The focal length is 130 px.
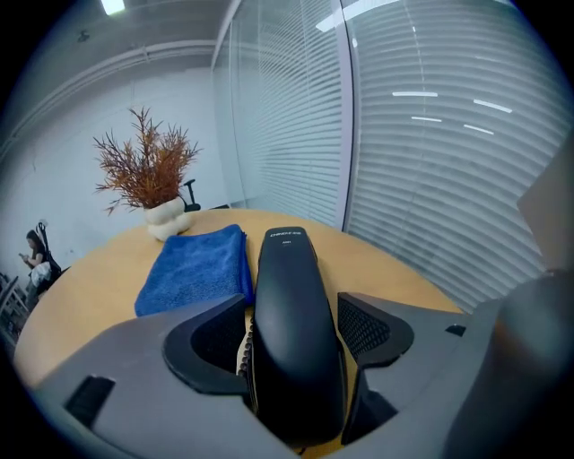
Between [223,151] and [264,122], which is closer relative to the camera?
[264,122]

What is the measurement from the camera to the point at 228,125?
106.5cm

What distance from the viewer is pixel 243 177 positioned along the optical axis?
1.096 metres

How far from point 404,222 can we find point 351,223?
155mm

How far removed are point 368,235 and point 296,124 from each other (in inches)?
17.84

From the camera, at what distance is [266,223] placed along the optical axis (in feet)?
0.961

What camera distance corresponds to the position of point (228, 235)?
7.80 inches

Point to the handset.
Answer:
[291, 333]

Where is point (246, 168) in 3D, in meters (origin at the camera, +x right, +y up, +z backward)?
(-0.330, 0.473, -0.971)

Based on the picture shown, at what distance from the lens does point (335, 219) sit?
1.345 feet

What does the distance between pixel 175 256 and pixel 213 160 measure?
91.49 inches

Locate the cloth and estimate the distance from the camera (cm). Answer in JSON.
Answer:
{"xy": [192, 268], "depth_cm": 13.6}

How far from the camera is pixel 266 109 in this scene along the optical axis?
522 millimetres

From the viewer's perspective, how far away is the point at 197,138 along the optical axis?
160.2 centimetres

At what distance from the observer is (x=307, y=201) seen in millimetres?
525

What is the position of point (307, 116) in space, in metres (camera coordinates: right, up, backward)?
(0.061, 0.371, -0.371)

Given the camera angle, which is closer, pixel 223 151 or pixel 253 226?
pixel 253 226

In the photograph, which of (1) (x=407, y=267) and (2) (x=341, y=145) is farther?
(2) (x=341, y=145)

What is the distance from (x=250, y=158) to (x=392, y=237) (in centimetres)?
91.7
